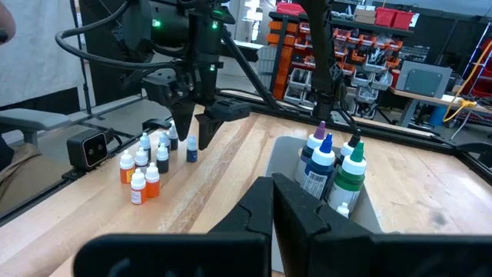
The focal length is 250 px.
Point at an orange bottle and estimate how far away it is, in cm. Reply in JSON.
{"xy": [152, 184], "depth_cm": 33.1}
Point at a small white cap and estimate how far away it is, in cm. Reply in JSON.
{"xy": [137, 177], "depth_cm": 31.3}
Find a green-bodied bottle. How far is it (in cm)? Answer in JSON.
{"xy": [349, 177], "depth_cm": 31.0}
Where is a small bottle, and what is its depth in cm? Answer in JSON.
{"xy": [127, 165], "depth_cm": 34.7}
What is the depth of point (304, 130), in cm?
66.2
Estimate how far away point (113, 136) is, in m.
0.437
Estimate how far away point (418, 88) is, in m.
1.949
